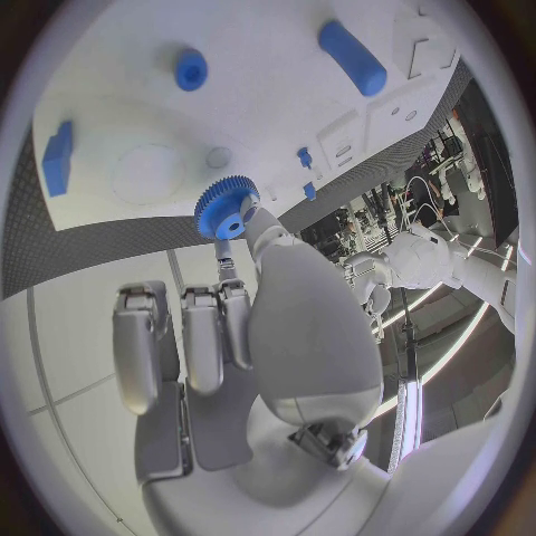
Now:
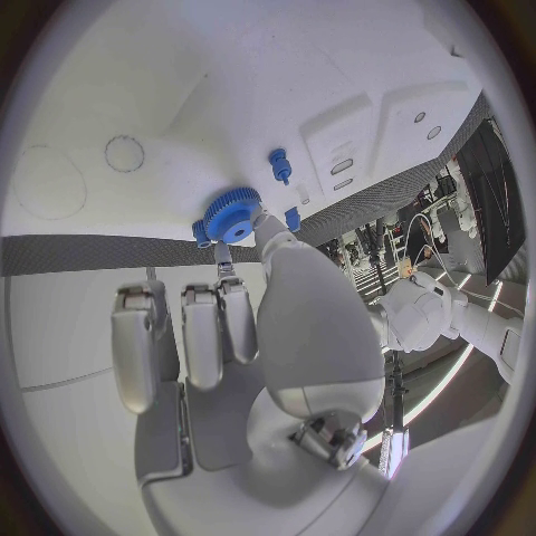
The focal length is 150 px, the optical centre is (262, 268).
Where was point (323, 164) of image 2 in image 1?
[330, 152]
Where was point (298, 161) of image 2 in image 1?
[315, 153]
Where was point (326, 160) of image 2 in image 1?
[333, 149]
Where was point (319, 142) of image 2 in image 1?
[328, 141]
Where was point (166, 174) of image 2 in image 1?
[237, 168]
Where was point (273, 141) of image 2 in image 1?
[299, 144]
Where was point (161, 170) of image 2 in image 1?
[235, 166]
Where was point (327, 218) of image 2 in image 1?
[336, 187]
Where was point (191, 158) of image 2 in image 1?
[255, 158]
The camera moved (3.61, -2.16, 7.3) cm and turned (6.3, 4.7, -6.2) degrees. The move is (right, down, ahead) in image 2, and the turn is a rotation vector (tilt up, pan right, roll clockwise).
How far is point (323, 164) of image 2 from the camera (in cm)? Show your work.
Match in image 1: (330, 152)
Lens distortion: too large to triangulate
Depth ≈ 11.7 cm
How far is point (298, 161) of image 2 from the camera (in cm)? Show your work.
Match in image 1: (315, 153)
Lens distortion: too large to triangulate
Depth ≈ 11.9 cm
